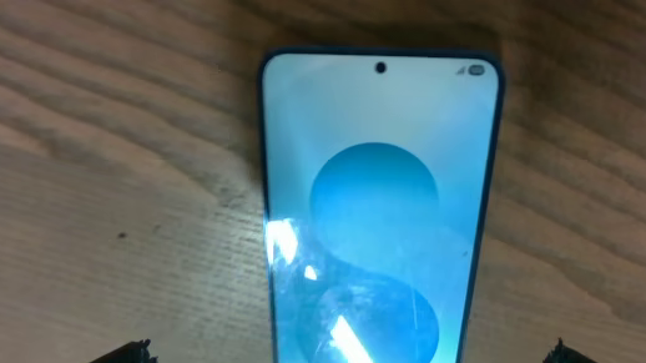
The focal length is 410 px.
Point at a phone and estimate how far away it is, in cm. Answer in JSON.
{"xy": [382, 117], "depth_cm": 12.6}
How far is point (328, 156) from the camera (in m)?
0.131
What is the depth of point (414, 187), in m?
0.134
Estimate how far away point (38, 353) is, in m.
0.174
